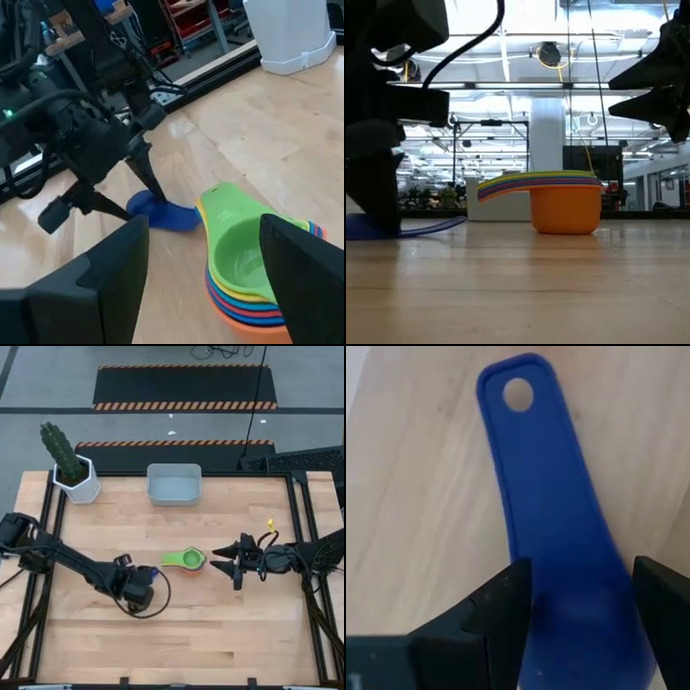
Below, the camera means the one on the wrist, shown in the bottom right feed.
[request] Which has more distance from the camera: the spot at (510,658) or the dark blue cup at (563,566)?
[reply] The dark blue cup at (563,566).
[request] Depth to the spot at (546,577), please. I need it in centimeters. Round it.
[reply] 11 centimeters.
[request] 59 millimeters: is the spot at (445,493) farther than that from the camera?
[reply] Yes.
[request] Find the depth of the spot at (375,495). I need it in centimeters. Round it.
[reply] 14 centimeters.
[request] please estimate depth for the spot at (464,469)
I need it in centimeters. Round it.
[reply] 12 centimeters.
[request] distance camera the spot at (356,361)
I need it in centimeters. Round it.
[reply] 14 centimeters.
